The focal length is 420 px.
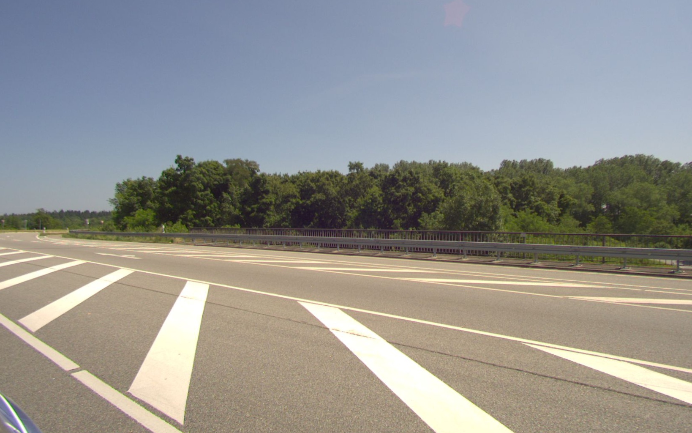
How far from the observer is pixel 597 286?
9614 mm

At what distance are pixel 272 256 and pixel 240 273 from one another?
6.96 metres

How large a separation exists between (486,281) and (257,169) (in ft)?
109

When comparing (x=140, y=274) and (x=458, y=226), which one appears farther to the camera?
(x=458, y=226)

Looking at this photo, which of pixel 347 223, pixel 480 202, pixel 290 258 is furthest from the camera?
pixel 347 223

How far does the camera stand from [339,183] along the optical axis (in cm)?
5793

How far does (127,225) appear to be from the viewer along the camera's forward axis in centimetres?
4623

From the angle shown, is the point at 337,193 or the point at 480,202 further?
the point at 337,193

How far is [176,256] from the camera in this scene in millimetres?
18418

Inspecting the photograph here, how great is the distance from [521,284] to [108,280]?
9.85 m

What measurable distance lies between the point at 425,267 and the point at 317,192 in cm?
3998

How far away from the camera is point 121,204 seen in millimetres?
59791

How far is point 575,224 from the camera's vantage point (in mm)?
62431

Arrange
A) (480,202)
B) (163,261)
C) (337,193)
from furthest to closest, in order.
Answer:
(337,193) > (480,202) > (163,261)

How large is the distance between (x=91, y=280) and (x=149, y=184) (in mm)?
51811

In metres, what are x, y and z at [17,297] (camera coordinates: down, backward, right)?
(1.49, -8.14, -6.27)

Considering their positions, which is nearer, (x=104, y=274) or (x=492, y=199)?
(x=104, y=274)

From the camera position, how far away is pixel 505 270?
42.8ft

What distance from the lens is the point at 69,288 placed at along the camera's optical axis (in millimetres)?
9053

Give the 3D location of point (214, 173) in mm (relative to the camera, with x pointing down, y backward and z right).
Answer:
(-6199, -62667, -19531)

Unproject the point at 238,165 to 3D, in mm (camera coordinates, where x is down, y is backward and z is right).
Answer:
(-5530, -47322, -12093)

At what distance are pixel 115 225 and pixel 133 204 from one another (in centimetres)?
489

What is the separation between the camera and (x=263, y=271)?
12.7 meters
